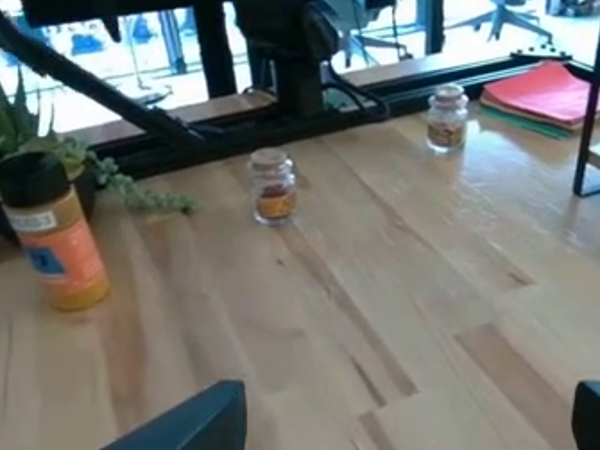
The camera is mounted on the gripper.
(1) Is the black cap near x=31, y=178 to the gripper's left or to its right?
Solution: left
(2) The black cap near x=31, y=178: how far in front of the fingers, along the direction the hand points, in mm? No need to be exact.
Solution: 292
